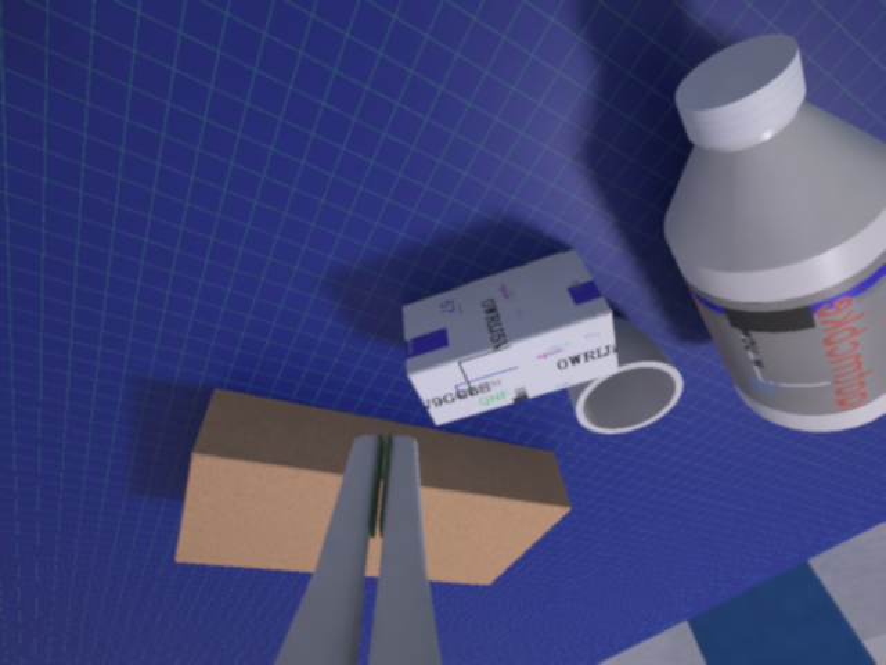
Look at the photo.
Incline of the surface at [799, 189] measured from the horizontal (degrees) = 32
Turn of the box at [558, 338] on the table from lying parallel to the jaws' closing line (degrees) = 20
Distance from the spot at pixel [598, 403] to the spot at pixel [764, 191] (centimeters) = 12.9
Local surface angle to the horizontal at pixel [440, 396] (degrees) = 0
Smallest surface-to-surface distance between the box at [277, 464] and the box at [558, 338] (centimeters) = 5.4
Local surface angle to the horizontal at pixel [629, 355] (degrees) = 89
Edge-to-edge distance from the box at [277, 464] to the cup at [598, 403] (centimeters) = 6.4
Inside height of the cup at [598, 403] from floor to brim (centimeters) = 3.4
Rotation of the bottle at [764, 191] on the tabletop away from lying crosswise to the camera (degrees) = 54
